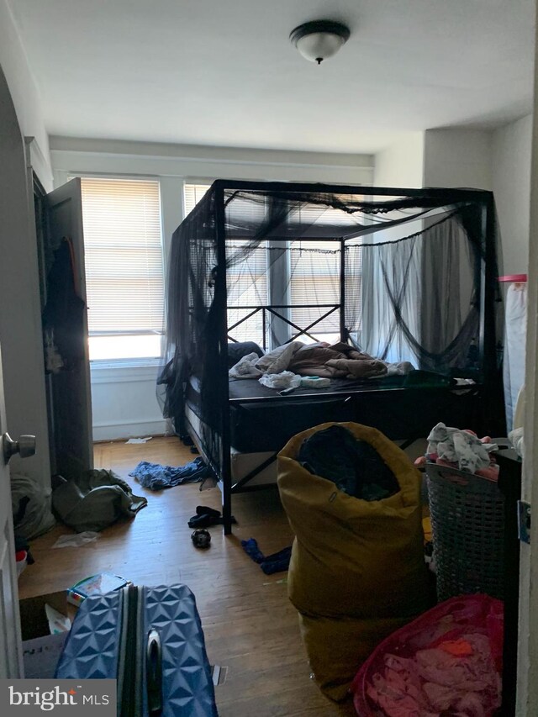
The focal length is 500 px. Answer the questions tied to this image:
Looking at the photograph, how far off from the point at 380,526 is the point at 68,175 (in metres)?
4.05

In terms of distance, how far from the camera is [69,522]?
2828mm

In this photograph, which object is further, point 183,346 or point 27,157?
point 183,346

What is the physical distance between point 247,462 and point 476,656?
1594 millimetres

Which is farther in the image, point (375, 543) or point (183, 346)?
point (183, 346)

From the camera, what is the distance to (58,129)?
4.07m

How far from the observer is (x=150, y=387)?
15.4 ft

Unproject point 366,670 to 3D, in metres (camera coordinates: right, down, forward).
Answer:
(0.28, 0.91, 1.45)

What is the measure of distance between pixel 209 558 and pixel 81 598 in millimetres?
632

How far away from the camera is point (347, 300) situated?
464 centimetres

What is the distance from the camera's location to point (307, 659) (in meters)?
1.76

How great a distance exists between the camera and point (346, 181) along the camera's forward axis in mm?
4953

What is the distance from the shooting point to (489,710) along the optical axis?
1.26 meters

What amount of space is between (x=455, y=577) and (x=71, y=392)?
2576 mm

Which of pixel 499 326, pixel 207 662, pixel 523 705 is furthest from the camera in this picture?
pixel 499 326

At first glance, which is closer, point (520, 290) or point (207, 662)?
point (207, 662)

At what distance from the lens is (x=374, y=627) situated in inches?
63.6

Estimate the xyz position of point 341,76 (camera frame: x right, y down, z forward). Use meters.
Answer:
(0.45, -1.77, 3.11)

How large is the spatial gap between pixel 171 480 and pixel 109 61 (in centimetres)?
268

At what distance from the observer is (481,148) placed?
422 cm

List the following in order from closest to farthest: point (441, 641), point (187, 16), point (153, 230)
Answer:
point (441, 641), point (187, 16), point (153, 230)

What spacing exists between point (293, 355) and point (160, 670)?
2911mm

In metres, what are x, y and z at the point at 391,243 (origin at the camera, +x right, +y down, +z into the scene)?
(0.99, -0.93, 4.02)
